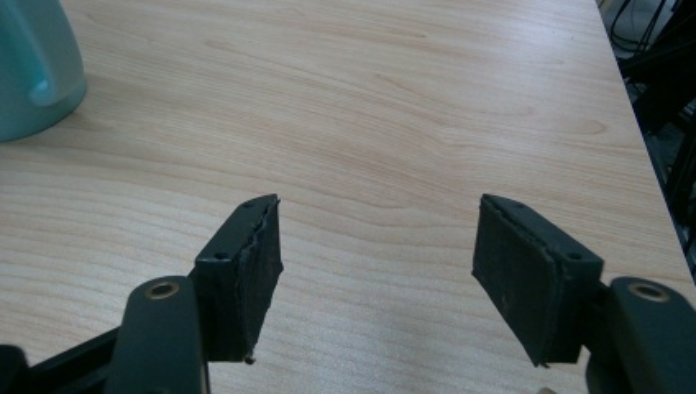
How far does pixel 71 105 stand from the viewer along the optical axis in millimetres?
189

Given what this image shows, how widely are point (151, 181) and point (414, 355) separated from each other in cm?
14.0

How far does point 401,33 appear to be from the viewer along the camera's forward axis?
0.842 feet

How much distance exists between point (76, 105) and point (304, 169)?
0.434 ft

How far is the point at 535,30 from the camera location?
272 millimetres

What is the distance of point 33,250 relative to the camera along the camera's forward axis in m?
0.145

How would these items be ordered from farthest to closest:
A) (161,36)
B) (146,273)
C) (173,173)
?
1. (161,36)
2. (173,173)
3. (146,273)

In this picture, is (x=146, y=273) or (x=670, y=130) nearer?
(x=146, y=273)

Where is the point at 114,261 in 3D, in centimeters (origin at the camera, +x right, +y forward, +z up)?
(-9.5, 14.4, -2.7)

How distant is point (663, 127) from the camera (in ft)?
3.873

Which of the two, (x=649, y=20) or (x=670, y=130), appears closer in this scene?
(x=670, y=130)

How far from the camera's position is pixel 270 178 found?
0.174m

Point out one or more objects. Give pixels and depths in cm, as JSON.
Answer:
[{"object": "mug", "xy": [32, 66], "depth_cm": 15.9}]

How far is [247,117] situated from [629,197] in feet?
0.671

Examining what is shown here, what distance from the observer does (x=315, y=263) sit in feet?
0.489

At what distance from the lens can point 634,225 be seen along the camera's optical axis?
170 millimetres

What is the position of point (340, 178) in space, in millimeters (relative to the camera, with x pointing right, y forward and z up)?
(-3, 176, 9)

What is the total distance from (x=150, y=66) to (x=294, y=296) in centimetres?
17.5
